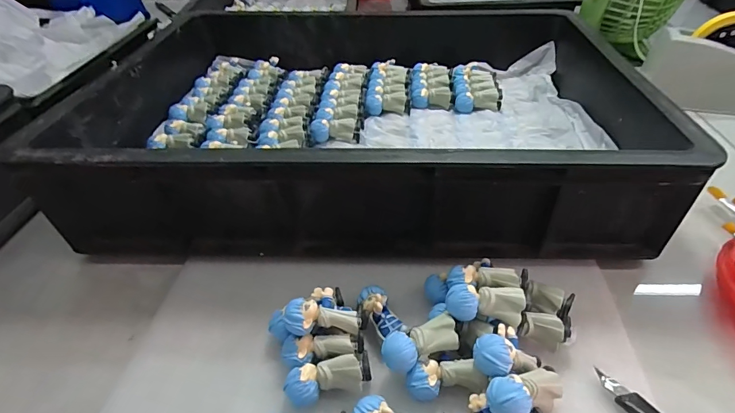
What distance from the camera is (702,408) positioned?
0.864 ft

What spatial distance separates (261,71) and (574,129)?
0.46m

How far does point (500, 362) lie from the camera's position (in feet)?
0.82

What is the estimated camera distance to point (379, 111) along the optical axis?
1.787 feet

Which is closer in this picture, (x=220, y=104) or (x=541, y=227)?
(x=541, y=227)

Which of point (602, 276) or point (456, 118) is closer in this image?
point (602, 276)

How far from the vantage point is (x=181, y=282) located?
0.38m

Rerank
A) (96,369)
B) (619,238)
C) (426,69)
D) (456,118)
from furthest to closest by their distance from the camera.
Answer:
(426,69)
(456,118)
(619,238)
(96,369)

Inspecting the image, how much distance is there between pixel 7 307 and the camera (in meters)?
0.37

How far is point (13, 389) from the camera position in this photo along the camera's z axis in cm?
31.0

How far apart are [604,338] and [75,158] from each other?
452 millimetres

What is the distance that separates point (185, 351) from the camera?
0.33m

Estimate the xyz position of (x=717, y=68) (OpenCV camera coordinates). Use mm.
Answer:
(530, -209, 562)

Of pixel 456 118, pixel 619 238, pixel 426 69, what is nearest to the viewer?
pixel 619 238

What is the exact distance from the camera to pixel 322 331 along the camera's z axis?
308 mm

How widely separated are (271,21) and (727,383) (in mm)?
680

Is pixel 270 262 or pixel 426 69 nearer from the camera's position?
pixel 270 262

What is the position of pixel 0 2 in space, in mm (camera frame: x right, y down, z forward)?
(-564, -315, 661)

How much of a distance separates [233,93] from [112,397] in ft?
1.32

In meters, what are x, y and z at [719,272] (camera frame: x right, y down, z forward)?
(0.329, 0.061, 0.339)

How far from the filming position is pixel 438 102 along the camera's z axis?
55.0 cm

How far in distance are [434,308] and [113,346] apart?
270mm

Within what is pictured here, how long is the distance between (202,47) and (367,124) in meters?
0.30
